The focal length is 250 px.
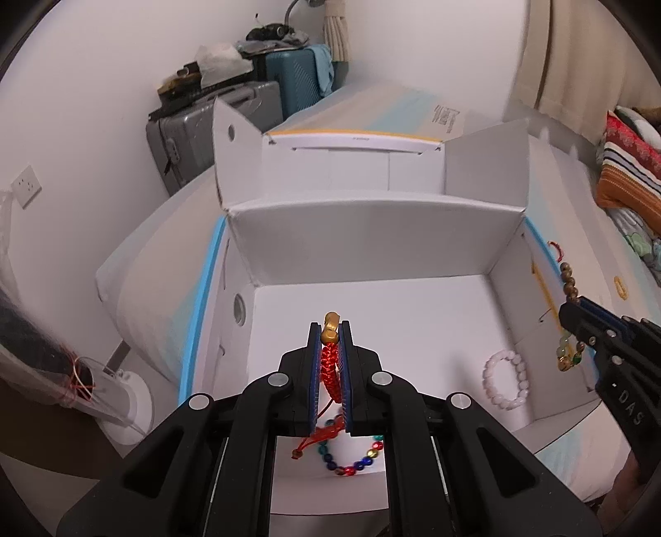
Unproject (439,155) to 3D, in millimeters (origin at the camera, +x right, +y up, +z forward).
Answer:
(213, 224, 420)

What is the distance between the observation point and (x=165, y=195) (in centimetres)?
76.3

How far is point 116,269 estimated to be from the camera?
13.92 inches

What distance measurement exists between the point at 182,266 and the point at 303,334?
211 mm

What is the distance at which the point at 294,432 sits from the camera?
63mm

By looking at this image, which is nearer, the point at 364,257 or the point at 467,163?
the point at 364,257

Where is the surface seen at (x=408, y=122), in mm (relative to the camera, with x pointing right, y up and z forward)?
(273, 516, 737)

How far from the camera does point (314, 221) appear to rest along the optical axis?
236 mm

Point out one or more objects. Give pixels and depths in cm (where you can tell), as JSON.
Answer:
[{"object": "open white box", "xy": [372, 223], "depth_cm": 24.3}, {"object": "red braided bracelet", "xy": [329, 368]}, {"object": "white bead bracelet", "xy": [506, 379]}, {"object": "multicolour bead bracelet", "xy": [351, 463]}, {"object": "box lid", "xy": [355, 161], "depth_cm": 41.9}]

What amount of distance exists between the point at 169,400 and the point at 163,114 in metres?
0.91

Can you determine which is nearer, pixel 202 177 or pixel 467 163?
pixel 467 163

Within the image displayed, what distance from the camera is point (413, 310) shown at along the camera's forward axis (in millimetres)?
289

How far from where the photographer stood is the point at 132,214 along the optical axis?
0.66 metres

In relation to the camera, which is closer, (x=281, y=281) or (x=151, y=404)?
(x=281, y=281)

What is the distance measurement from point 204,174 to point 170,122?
0.21 m

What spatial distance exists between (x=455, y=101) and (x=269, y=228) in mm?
1213

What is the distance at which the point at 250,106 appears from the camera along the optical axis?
661 mm

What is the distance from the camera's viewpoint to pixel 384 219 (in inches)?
9.46
